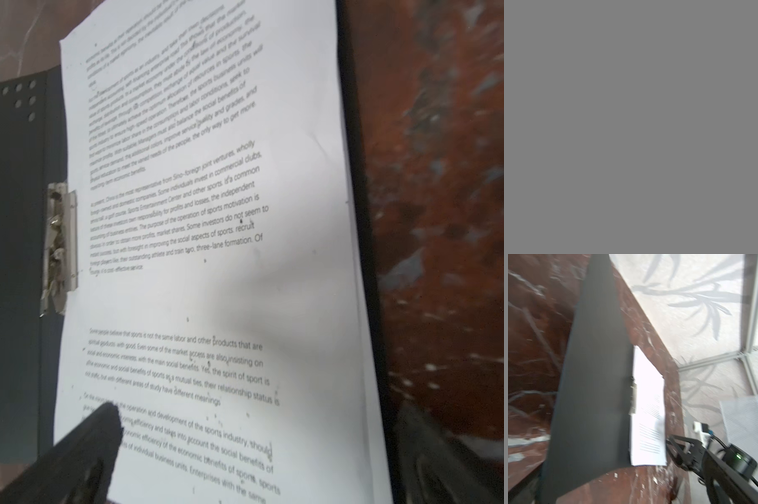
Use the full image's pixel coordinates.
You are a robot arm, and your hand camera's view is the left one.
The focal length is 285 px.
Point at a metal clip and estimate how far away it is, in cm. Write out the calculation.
Position in the image: (60, 245)
Opposite edges: (57, 312), (64, 182)
Apparent span = sqrt((64 - 57)^2 + (312 - 182)^2) = 130 px
Actual span: about 9.2 cm
Depth = focal length * actual span / apparent span = 285 * 9.2 / 130 = 20.2 cm
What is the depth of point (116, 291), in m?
0.18
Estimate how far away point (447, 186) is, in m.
0.09
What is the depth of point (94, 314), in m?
0.19
